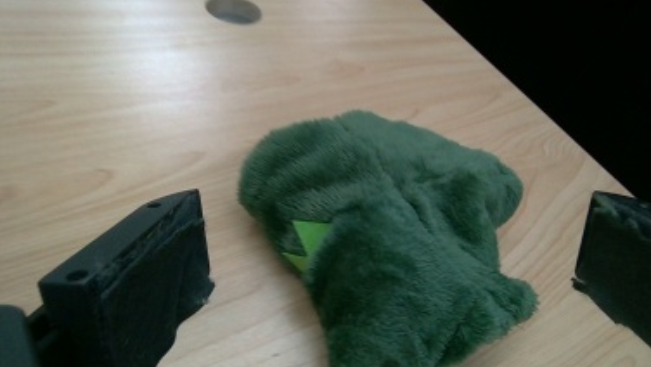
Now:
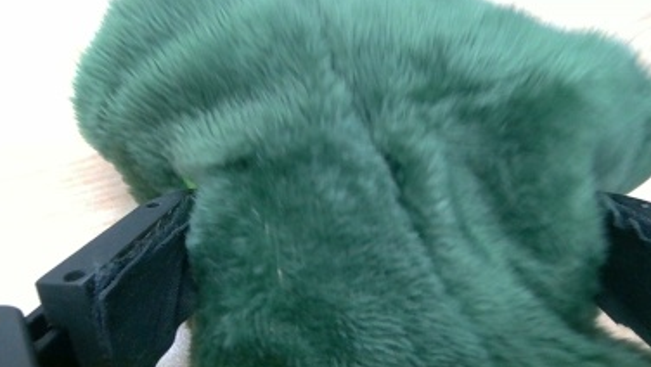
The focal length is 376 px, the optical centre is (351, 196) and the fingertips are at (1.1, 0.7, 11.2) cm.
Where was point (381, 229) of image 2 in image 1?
[415, 228]
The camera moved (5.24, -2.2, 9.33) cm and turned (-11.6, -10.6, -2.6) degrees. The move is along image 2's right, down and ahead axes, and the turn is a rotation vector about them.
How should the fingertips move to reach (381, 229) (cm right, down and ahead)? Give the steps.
Match in image 1: (415, 228)
Lens distortion: small
Corrected for the turn = (415, 228) rotated by (11.6, 10.6, 2.6) degrees = (490, 156)
Parallax in x = 490 − 381 = 109 px
Pixels from centre = 490 − 351 = 139 px
Depth = (focal length × move right − pixels from centre × move ahead) / parallax = (376 × 5.24 − 139 × 9.33) / 109 = (1970.24 − 1296.87) / 109 = 673.37 / 109 = 6.2 cm
Right of the camera = (x − centre x) × depth / focal length = (381 − 351) × 6.2 / 376 = 0.5 cm
Down from the camera = (y − centre y) × depth / focal length = (229 − 196) × 6.2 / 376 = 0.5 cm
From the fingertips = (right, down, depth) − fingertips = (0.5, 0.5, 6.2) − (1.1, 0.7, 11.2) = (-0.6, -0.2, -5.0) cm
Would closing now pinch that exact spot? maybe
